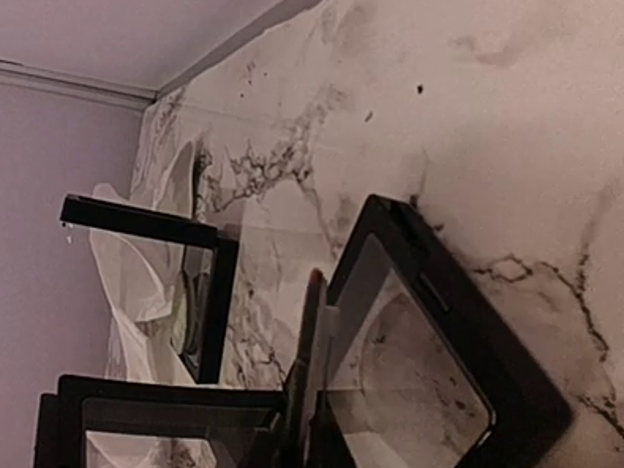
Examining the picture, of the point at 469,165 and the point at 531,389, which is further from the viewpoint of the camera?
the point at 469,165

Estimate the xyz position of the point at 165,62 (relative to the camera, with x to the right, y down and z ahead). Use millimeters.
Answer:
(-148, -171, 516)

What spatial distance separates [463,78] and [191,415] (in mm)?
110

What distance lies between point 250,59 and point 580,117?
21.4 centimetres

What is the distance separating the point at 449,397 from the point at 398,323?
0.03 m

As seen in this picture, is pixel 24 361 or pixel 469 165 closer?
pixel 469 165

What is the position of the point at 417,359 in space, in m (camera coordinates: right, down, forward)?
(0.024, 0.028, 0.119)

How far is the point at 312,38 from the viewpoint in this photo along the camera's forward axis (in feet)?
0.65

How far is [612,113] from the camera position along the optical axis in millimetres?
79

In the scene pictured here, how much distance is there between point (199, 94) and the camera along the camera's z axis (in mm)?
376

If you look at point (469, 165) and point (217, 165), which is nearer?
point (469, 165)

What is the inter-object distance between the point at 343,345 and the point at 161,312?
219 mm

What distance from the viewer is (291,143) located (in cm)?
20.5

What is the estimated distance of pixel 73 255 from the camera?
2.497 ft

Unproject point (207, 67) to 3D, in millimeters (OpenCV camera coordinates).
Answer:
(-78, -124, 389)

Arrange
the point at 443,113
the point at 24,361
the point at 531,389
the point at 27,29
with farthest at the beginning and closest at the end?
the point at 24,361
the point at 27,29
the point at 443,113
the point at 531,389

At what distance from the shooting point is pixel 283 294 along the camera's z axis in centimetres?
19.2

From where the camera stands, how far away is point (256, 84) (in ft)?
0.83

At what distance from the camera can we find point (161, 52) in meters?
0.47

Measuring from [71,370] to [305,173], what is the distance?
2.390ft

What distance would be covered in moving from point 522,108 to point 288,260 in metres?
0.11

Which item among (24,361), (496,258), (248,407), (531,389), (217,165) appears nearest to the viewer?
(531,389)

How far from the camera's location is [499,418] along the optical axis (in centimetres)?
8.2
